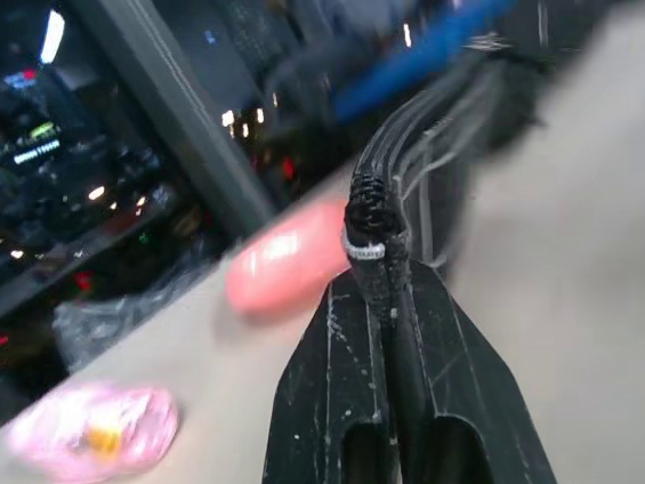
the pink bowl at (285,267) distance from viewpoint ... 43.4 centimeters
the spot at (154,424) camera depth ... 29.1 centimeters
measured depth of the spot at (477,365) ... 6.2 centimeters
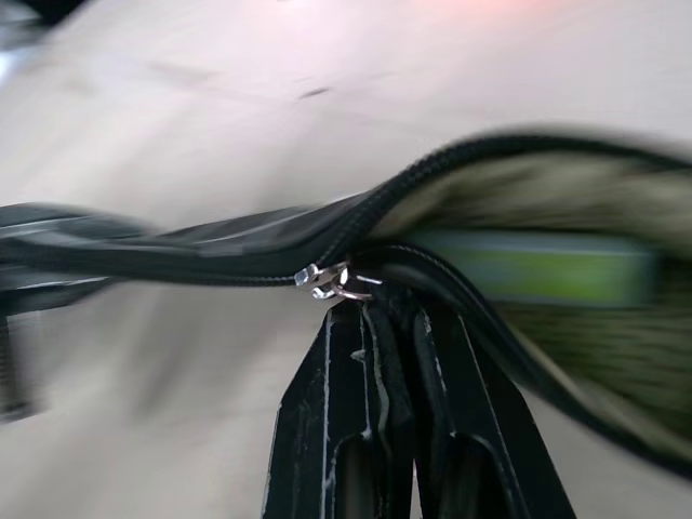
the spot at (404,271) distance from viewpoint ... 8.4 centimeters
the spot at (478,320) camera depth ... 8.2 centimeters
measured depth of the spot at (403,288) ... 8.2 centimeters
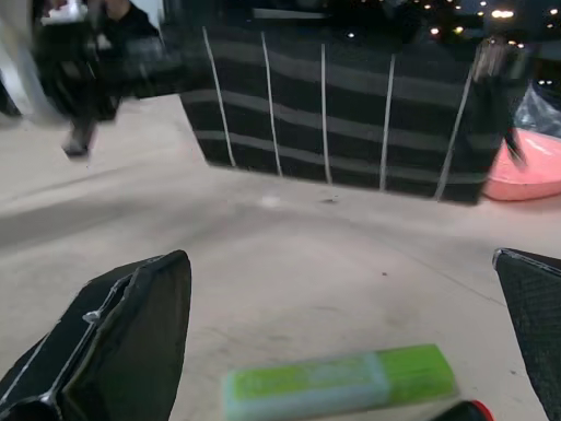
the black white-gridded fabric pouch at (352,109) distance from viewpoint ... 25.3 centimeters
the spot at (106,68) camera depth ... 26.4 centimeters
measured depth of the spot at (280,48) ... 24.4 centimeters
